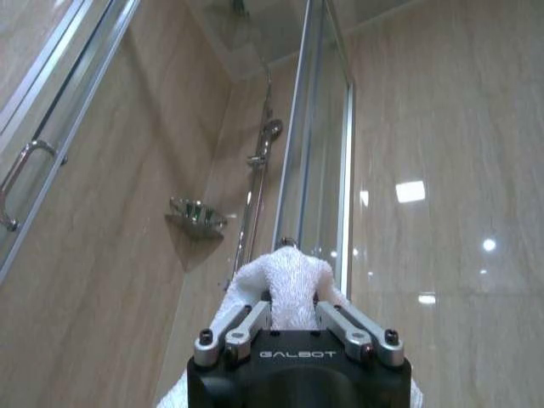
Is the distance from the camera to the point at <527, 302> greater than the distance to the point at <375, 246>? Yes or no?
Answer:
No.
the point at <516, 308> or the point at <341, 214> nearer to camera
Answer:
The point at <516, 308>.
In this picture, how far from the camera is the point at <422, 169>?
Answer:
111.9cm.
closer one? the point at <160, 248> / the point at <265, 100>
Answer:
The point at <160, 248>.
